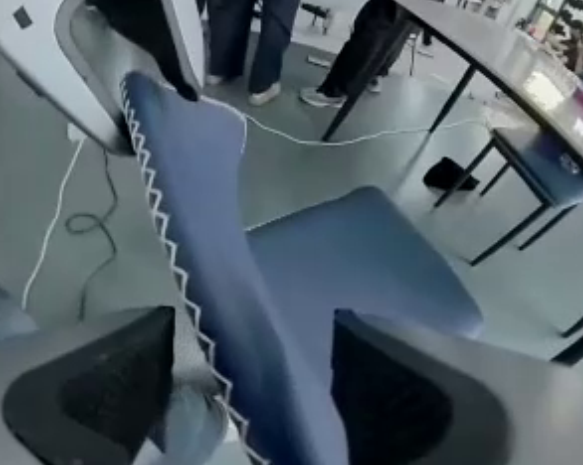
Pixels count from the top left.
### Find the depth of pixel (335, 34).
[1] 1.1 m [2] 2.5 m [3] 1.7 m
[2]

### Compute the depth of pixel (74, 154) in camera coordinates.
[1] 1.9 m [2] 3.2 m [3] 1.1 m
[3]

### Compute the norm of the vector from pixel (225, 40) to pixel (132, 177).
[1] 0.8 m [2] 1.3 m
[1]

